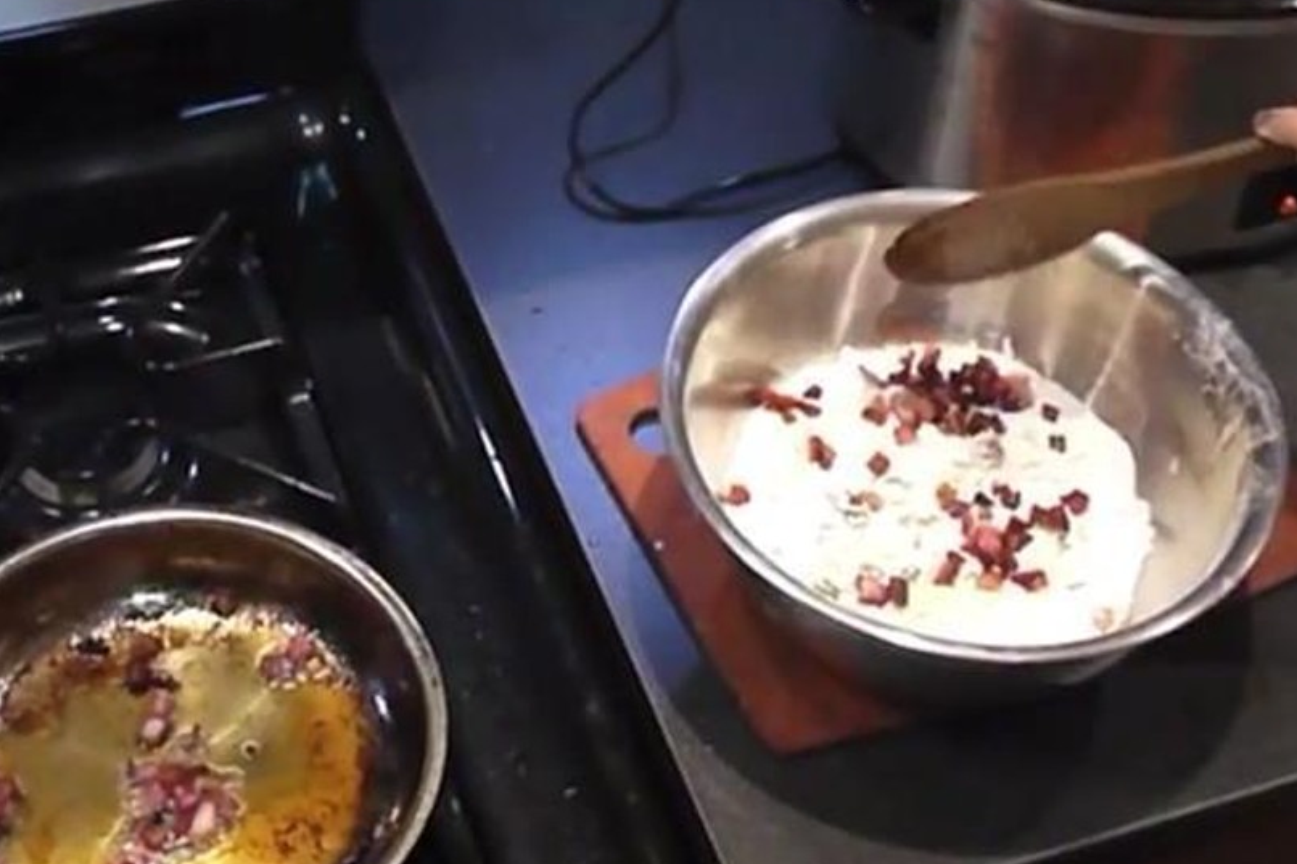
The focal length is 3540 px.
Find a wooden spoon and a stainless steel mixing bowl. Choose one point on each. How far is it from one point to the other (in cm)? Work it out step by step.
Wooden spoon: at (1124, 195), depth ≈ 154.3 cm
Stainless steel mixing bowl: at (1048, 330), depth ≈ 163.2 cm
Offset across the image ≈ 6.6 cm
Depth offset = 163.2 - 154.3 = 8.9 cm
Straight-line distance = √(offset across the image² + depth offset²) = √(6.6² + 8.9²) = 11.1 cm
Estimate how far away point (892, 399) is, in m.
1.60
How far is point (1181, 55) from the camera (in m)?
1.60
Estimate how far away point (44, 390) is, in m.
1.66
